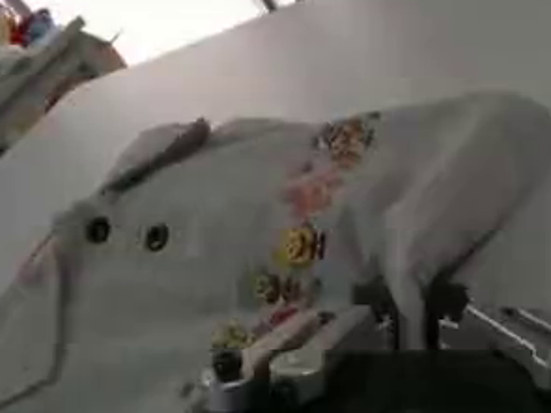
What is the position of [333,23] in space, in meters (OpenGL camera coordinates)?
(0.045, 0.142, -0.474)

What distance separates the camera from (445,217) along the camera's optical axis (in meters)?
0.21

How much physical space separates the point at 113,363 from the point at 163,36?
2581 millimetres

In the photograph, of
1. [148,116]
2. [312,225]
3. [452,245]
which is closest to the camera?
[452,245]

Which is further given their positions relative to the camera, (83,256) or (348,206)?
(83,256)

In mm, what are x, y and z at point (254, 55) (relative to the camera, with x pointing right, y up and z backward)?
(-16, 127, -526)

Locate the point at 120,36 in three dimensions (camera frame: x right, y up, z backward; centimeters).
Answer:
(-65.6, 73.8, -280.1)

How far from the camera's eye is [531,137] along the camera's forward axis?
9.09 inches

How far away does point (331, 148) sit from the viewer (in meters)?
0.27

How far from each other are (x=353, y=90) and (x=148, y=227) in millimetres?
152

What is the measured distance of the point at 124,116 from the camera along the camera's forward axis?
0.61 meters

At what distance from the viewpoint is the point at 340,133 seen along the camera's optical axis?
270 millimetres

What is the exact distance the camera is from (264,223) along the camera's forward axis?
0.26 metres

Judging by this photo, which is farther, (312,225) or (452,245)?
(312,225)

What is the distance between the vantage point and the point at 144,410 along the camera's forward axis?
250 mm

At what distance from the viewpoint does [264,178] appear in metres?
0.27

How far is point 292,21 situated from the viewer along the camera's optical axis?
53.3cm

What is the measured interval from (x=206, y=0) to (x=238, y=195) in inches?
92.11

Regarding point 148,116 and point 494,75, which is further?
point 148,116

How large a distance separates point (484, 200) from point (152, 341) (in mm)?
147

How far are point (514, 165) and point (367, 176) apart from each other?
58 millimetres

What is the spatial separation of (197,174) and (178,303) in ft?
0.20

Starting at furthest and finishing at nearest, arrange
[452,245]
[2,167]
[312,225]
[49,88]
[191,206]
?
[49,88], [2,167], [191,206], [312,225], [452,245]
